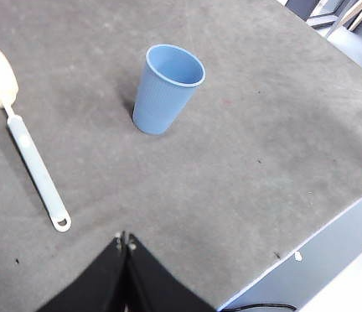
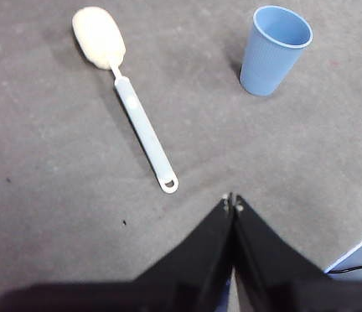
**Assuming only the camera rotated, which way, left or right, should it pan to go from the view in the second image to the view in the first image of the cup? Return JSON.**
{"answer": "right"}

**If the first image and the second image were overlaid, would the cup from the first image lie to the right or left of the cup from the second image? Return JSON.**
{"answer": "left"}

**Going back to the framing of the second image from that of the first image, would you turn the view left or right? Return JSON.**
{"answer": "left"}

